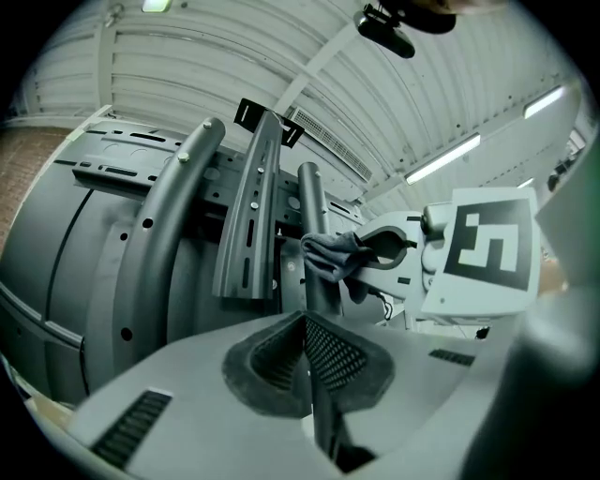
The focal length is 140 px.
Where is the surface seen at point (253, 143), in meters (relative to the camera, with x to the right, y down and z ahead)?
(-0.105, -0.216, 0.270)

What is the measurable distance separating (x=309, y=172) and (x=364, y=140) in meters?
1.71

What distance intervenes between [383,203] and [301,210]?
2769 millimetres

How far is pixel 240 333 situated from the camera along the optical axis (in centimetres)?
7.2

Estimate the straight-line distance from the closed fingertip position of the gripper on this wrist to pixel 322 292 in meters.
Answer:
0.07

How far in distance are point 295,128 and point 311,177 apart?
367 millimetres

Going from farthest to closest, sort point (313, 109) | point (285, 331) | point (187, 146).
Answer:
point (313, 109) → point (187, 146) → point (285, 331)

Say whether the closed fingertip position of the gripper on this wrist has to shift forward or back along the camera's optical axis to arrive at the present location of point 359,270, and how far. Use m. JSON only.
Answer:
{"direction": "forward", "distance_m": 0.043}

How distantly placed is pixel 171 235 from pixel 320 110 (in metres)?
1.70

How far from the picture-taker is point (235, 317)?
0.18m

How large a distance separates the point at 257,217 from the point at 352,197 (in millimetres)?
1950

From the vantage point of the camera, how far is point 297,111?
3.236 feet

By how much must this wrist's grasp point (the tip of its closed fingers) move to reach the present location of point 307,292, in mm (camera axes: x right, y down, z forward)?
(2, 19, 78)

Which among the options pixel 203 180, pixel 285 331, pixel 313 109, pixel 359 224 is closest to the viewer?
pixel 285 331

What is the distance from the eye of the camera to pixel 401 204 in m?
2.46

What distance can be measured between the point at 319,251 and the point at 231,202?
5.77 inches

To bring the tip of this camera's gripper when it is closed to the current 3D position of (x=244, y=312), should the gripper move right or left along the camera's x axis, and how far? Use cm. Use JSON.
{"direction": "left", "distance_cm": 9.1}

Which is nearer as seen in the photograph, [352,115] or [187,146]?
[187,146]

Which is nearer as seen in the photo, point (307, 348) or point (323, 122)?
point (307, 348)

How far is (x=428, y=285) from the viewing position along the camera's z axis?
8.4cm

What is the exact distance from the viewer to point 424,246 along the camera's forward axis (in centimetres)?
10.0

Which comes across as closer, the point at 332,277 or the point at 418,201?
the point at 332,277

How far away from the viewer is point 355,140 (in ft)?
4.61

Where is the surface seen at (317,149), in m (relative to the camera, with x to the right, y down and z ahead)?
(0.169, -0.939, 1.302)

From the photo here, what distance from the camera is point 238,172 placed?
0.22 meters

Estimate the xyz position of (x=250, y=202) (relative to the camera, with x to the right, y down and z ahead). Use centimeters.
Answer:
(-7.9, -6.0, 21.2)

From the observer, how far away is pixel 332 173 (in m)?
1.55
